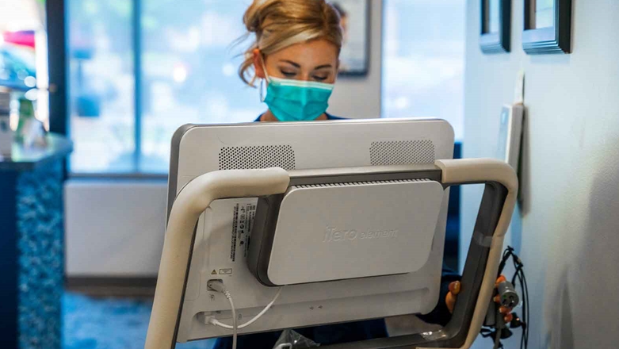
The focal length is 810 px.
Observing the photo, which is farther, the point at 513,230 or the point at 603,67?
the point at 513,230

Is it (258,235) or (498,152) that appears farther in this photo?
(498,152)

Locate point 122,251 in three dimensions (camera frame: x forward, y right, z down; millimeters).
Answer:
(5317, -1225, 501)

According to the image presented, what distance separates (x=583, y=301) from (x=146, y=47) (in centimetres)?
447

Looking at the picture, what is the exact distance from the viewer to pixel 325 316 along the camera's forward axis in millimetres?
1319

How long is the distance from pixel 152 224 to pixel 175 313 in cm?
421

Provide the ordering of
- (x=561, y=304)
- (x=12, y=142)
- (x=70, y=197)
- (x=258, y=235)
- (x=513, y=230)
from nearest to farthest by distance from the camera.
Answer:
(x=258, y=235) → (x=561, y=304) → (x=513, y=230) → (x=12, y=142) → (x=70, y=197)

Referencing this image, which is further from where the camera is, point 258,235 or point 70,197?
point 70,197

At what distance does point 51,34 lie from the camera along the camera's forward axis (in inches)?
212

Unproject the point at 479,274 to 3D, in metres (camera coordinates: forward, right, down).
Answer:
(1.37, 0.29, 0.17)

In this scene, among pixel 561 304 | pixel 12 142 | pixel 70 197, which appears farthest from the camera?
pixel 70 197

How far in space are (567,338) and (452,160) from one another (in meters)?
0.54

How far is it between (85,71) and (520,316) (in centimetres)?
427

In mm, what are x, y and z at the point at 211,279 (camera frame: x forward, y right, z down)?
(1225, -149, 159)

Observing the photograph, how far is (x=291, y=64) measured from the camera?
1.71 m

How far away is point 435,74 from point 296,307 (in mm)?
4670

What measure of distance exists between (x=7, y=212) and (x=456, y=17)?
3.79m

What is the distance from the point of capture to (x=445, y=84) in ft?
19.0

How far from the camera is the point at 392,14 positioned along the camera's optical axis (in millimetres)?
5760

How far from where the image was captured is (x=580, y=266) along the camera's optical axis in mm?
1494

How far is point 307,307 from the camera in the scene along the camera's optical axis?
1.31m

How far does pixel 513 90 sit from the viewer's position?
1.98 m

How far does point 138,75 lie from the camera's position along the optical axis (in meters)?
5.48
